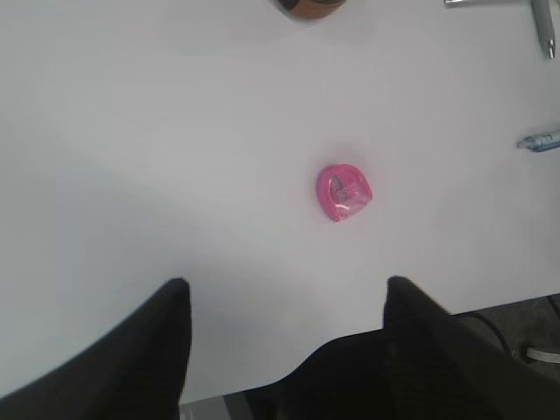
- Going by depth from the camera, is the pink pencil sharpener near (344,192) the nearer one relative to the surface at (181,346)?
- No
